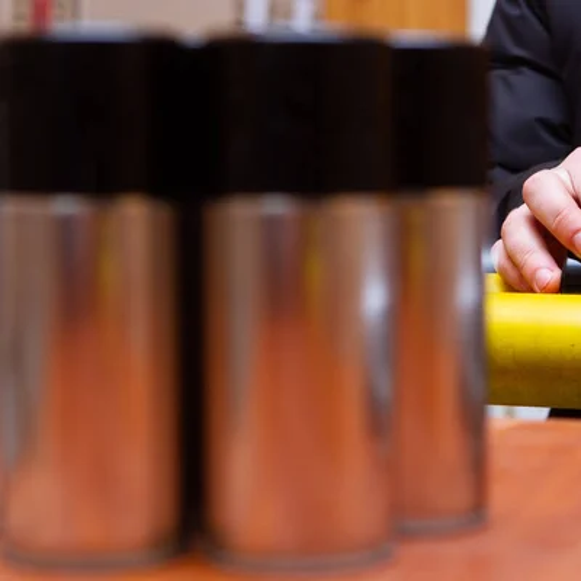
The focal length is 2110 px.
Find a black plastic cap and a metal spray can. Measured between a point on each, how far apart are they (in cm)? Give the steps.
Black plastic cap: pixel (299, 112), depth ≈ 79.0 cm
Metal spray can: pixel (299, 299), depth ≈ 79.4 cm
Difference across the image ≈ 7.0 cm
Depth difference = 79.4 − 79.0 = 0.4 cm
Total distance = √(difference across the image² + depth difference²) = √(7.0² + 0.4²) = 7.0 cm
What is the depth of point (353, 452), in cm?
80.0
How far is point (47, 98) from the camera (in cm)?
79.0
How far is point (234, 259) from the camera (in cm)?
79.3
